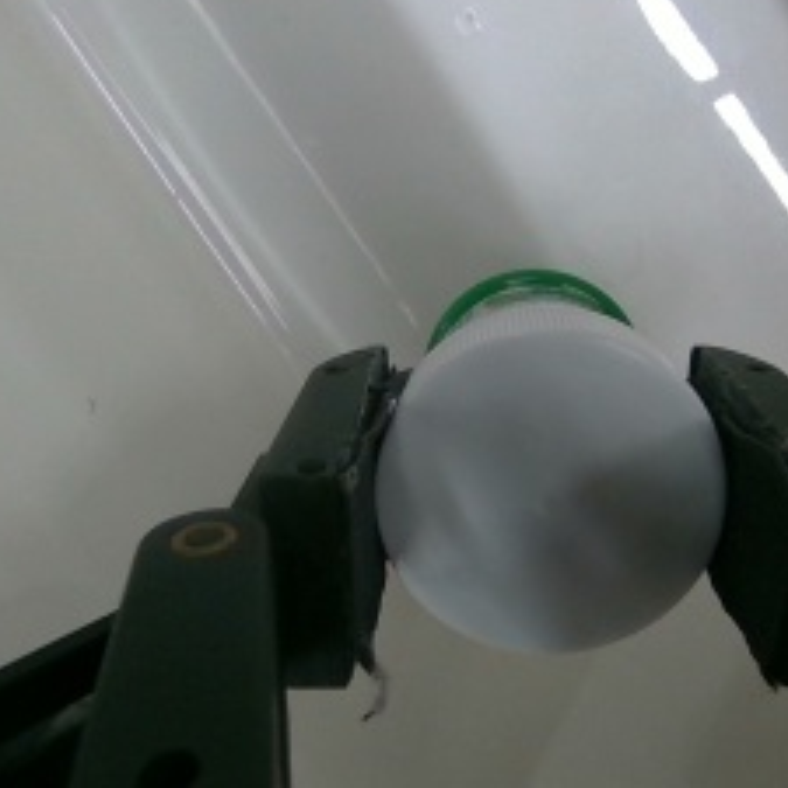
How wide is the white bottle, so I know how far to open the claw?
Around 3.9 cm across.
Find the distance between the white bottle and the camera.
8.4 cm or so.
